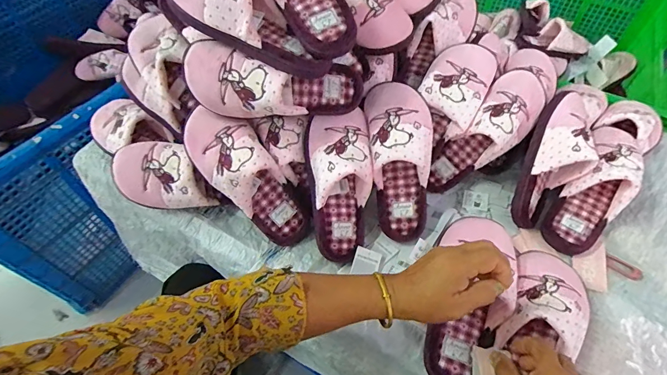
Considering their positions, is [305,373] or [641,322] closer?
[641,322]

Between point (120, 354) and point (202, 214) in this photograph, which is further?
point (202, 214)

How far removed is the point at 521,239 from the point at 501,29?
2.813 ft

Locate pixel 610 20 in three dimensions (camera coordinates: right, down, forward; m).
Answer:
(0.882, -0.531, 1.177)

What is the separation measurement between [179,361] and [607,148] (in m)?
0.667

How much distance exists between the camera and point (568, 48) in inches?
41.78

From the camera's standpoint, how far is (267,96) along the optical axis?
1.530 ft

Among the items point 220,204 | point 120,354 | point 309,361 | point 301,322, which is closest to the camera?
point 120,354

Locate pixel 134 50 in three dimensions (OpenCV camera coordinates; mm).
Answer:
(-317, -219, 588)

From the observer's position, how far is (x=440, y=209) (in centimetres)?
61.9

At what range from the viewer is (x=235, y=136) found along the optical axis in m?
0.514

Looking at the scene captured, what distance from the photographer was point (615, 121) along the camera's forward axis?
655 millimetres

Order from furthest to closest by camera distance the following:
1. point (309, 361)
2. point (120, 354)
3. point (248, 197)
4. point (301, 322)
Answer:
point (309, 361) → point (248, 197) → point (301, 322) → point (120, 354)

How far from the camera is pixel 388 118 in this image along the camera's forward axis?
55.0 cm

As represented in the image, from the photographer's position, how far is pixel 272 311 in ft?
1.264

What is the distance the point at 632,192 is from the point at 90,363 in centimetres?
68.2

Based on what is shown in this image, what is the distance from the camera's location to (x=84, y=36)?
1.209 metres

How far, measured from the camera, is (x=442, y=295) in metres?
0.385

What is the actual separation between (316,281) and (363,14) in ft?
1.348

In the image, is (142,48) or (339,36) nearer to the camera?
(339,36)

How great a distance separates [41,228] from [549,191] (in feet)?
3.275

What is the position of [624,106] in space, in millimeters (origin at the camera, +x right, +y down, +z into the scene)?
(557, -156, 708)

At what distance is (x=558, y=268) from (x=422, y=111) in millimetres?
289
